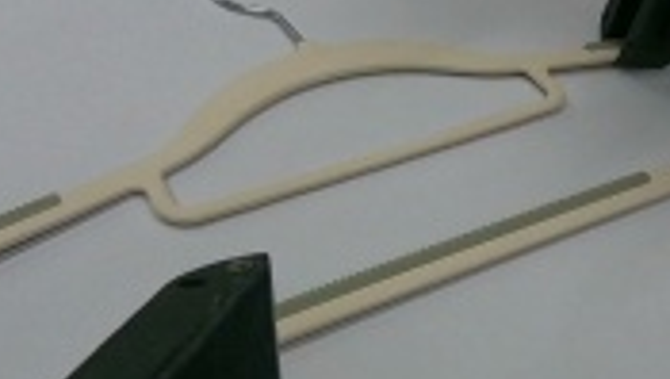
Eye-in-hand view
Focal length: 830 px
How far back from the lens is the spot at (434,300)?
A: 13.1 centimetres
B: 24.2 centimetres
B
What distance is the spot at (350,200) from the camera at?
A: 16.5 centimetres
B: 27.5 centimetres
B
Seen from the camera, which is farther off, the spot at (304,158) or the spot at (426,292)?
A: the spot at (304,158)
B: the spot at (426,292)
A
